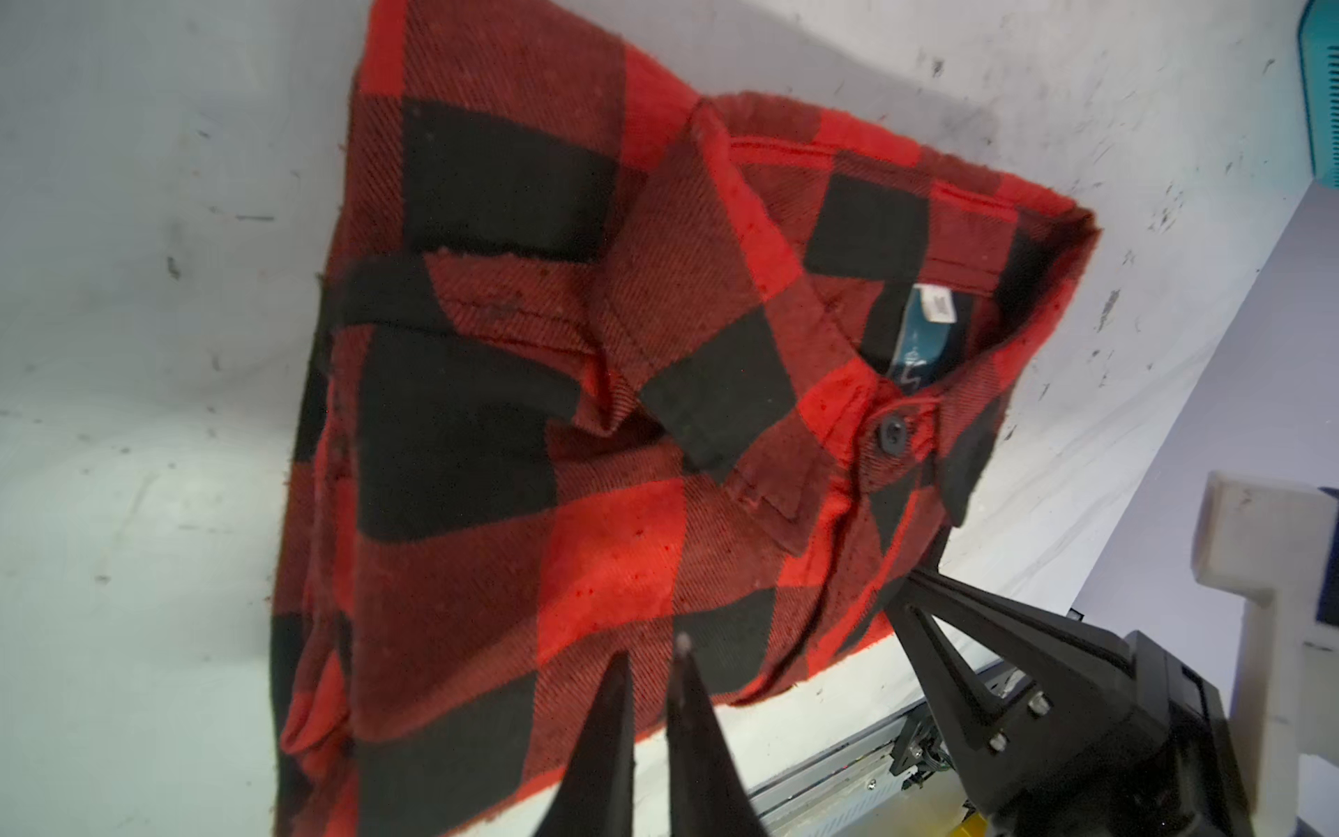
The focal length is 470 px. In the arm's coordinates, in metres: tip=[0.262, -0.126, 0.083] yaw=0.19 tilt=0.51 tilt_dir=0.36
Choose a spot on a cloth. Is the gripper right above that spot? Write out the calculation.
Cloth: at (616, 448)
Spot straight below the gripper: (620, 621)
Error right in the image ≈ 0.005 m
Error up in the image ≈ 0.036 m
Image right, in the arm's axes = (cos(yaw), sin(yaw)) = (cos(0.19), sin(0.19)) = (0.982, 0.189)
Image up, in the arm's axes = (-sin(yaw), cos(yaw)) = (-0.189, 0.982)
Move = error right × image right + error up × image up = 0.005 × (0.982, 0.189) + 0.036 × (-0.189, 0.982) = (-0.002, 0.036) m
Target = tip + move = (0.262, -0.126) + (-0.002, 0.036) = (0.260, -0.090) m
Length of the move = √((-0.002)² + 0.036²) = 0.036 m
Lined up (within 0.02 m)? 0.036 ≥ 0.02, so no
